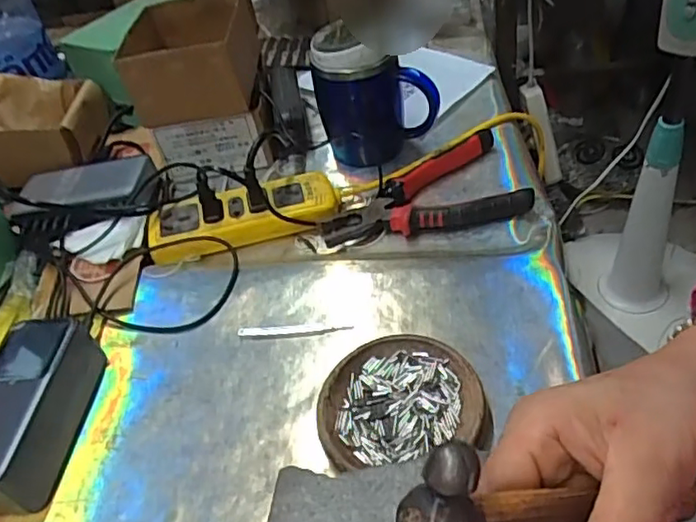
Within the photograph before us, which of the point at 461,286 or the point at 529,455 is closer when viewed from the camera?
the point at 529,455

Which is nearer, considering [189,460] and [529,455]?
[529,455]

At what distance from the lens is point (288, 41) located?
0.852 metres

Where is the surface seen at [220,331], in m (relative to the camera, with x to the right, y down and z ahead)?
(-0.102, 0.057, 0.505)

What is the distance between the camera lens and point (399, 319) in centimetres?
48.4

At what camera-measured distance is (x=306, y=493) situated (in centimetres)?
33.9

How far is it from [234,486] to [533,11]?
3.050ft

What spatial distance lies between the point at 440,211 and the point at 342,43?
17.9 centimetres

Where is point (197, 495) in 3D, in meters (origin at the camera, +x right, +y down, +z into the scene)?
(-0.099, 0.155, 0.412)

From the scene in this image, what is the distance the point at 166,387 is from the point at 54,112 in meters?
0.396

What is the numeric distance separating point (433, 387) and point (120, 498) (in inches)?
8.72

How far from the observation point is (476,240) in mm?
552

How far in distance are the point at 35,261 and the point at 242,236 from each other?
0.183 m

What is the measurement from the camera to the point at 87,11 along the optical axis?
6.296 ft

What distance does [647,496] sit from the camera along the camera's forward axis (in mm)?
212

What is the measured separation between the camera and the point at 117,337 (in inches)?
20.43

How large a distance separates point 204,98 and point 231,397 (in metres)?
0.300

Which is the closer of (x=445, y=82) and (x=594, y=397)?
(x=594, y=397)

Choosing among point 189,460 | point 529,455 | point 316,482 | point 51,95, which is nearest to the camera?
point 529,455

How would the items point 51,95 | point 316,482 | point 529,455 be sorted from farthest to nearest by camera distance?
point 51,95 > point 316,482 > point 529,455

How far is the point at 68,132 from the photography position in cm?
64.4

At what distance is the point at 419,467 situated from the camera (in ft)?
1.111

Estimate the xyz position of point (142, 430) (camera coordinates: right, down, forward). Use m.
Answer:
(-0.147, 0.122, 0.453)
